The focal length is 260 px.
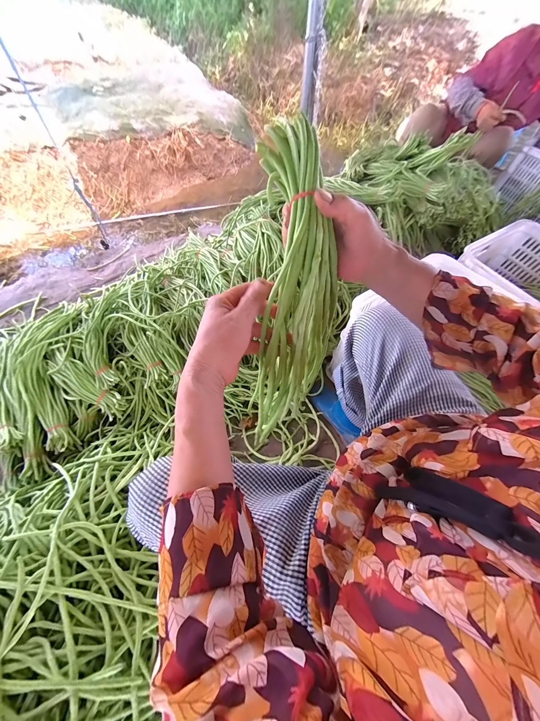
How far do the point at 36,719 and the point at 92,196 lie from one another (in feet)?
9.277

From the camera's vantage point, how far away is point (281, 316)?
0.264 m

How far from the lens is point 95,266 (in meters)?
1.179

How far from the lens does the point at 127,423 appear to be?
0.734 m

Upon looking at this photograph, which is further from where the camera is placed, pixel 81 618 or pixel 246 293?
pixel 81 618

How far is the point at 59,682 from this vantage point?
0.402 m

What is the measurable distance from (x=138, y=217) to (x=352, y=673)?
2.711 m

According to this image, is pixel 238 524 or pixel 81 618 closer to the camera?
pixel 238 524

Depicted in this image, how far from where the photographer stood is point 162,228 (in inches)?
85.08

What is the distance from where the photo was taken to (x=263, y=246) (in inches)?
29.75

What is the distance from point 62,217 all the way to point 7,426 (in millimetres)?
2176

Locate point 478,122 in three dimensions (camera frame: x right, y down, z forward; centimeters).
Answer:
(93.5, -106.5, 115.7)

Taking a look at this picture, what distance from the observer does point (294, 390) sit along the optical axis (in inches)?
12.57

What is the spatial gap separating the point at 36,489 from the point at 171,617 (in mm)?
716

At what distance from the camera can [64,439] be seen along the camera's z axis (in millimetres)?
675

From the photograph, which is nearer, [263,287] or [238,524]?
[238,524]

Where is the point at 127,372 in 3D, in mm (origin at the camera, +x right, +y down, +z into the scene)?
(-400, 32, 723)

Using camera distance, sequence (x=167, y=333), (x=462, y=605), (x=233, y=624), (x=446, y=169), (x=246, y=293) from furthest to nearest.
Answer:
(x=446, y=169) > (x=167, y=333) > (x=246, y=293) > (x=233, y=624) > (x=462, y=605)

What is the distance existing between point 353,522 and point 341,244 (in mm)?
289

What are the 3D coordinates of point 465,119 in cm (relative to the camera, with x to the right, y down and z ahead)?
(89.7, -110.4, 118.5)

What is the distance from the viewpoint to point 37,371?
721mm

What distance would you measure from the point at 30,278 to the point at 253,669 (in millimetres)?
1465

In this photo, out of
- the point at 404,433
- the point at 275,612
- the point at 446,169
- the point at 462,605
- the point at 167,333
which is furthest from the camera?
the point at 446,169
